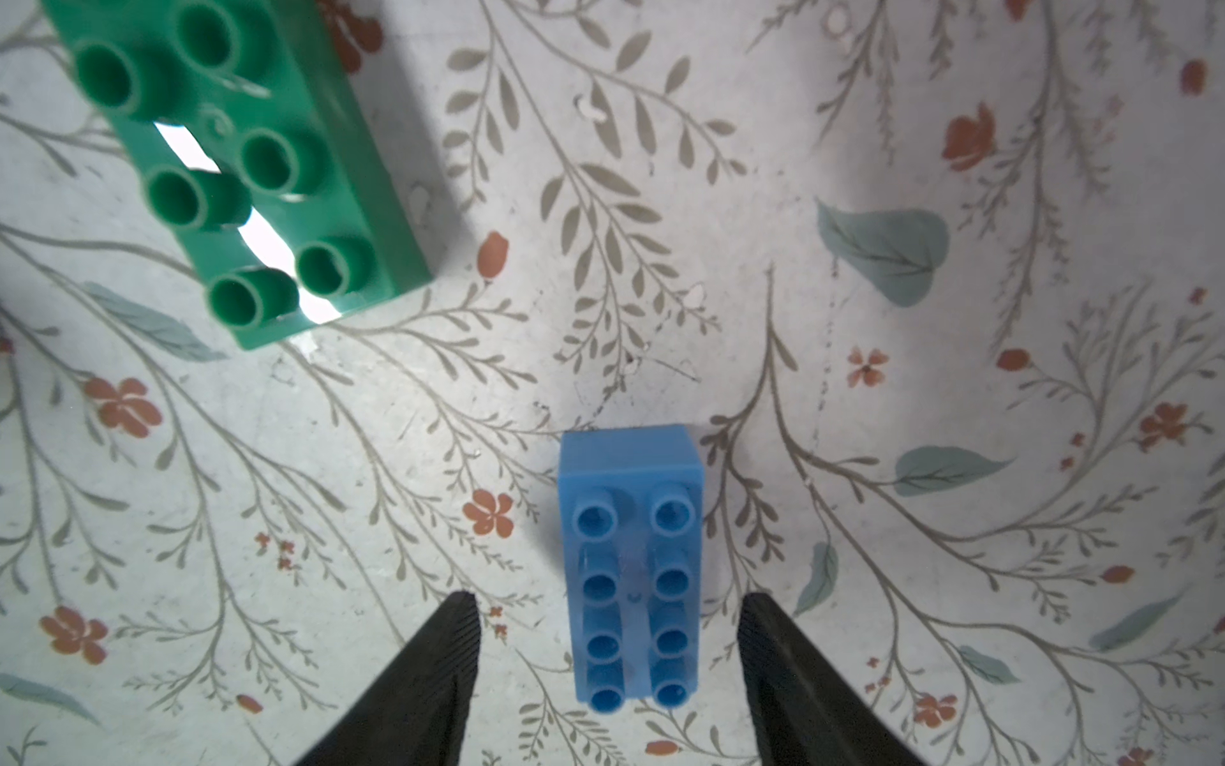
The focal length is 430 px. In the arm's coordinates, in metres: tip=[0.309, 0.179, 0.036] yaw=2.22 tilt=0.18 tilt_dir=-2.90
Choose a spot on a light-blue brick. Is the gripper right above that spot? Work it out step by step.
Light-blue brick: at (629, 563)
Spot straight below the gripper: (609, 612)
Error right in the picture ~ 0.004 m
Error up in the picture ~ 0.011 m
Picture right, in the arm's axes = (cos(yaw), sin(yaw)) = (cos(2.22), sin(2.22)) = (-0.605, 0.797)
Picture up, in the arm's axes = (-sin(yaw), cos(yaw)) = (-0.797, -0.605)
Move = error right * picture right + error up * picture up = 0.004 * (-0.605, 0.797) + 0.011 * (-0.797, -0.605) = (-0.011, -0.003) m
Goal = tip + move = (0.309, 0.179) + (-0.011, -0.003) = (0.298, 0.176) m
Distance to move = sqrt((-0.011)**2 + (-0.003)**2) = 0.011 m
Lined up (within 0.02 m)? 0.011 < 0.02, so yes
